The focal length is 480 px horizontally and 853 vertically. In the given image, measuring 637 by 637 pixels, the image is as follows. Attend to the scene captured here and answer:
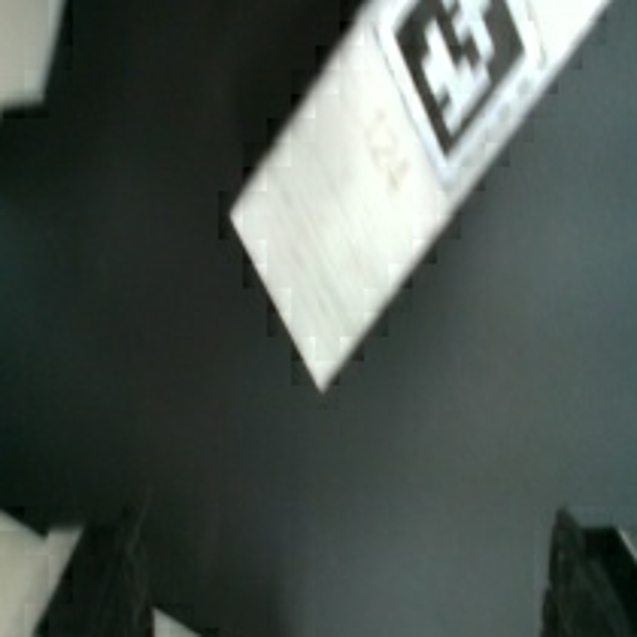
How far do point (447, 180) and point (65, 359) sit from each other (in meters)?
0.111

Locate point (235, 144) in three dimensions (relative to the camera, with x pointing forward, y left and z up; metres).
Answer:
(0.131, 0.023, 0.027)

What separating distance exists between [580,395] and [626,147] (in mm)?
42

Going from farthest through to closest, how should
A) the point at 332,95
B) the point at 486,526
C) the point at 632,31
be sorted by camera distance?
the point at 486,526
the point at 632,31
the point at 332,95

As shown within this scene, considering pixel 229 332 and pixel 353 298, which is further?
pixel 229 332

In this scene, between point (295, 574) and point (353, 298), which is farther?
point (295, 574)

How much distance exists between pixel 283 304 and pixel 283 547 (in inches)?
2.49

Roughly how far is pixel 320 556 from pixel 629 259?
105mm

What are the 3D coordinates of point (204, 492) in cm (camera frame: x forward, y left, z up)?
(14.9, 3.5, -3.0)

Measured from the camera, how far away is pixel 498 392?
145 millimetres

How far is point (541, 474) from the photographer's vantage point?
150mm

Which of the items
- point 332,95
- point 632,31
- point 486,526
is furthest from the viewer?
point 486,526

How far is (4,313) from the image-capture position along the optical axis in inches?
5.42

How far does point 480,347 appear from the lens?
142mm

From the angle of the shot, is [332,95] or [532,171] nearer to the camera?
[332,95]

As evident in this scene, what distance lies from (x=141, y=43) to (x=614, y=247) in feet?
0.444

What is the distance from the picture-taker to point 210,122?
0.425 feet

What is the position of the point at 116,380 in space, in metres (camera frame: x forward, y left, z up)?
(0.142, 0.059, -0.010)

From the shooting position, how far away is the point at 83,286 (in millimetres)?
137

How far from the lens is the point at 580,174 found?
13.4 centimetres

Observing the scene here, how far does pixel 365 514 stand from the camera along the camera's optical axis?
5.96 inches

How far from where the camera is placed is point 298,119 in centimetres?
10.0
